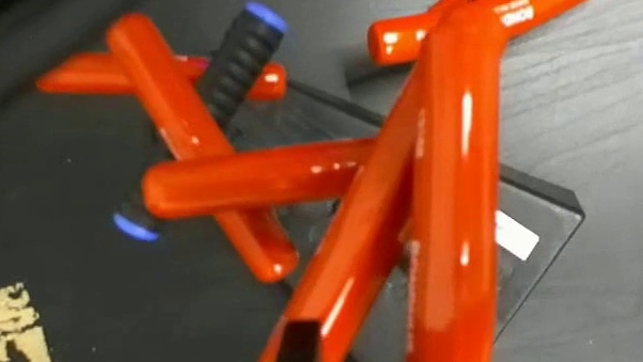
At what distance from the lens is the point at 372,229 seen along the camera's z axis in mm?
182

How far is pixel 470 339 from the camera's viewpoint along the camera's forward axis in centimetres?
14.7

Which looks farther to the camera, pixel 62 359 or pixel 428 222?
pixel 62 359

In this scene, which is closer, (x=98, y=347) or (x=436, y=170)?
(x=436, y=170)

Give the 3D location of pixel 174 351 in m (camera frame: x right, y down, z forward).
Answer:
(-0.076, 0.090, 0.410)

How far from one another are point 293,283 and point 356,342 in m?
0.045

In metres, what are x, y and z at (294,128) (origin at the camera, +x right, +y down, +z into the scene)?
(-0.013, -0.025, 0.393)

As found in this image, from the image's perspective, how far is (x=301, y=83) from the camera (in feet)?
1.349

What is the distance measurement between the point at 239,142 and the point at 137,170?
5.7cm

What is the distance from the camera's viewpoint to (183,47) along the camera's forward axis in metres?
0.412

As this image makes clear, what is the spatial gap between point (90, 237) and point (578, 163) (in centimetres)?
25.9

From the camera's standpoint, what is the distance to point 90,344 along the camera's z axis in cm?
41.0

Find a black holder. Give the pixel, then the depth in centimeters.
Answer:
(549,215), 37.4 centimeters

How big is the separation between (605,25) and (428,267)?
0.310 metres

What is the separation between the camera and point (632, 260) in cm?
41.6

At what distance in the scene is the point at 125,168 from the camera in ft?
1.348

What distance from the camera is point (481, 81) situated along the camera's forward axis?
0.158 m
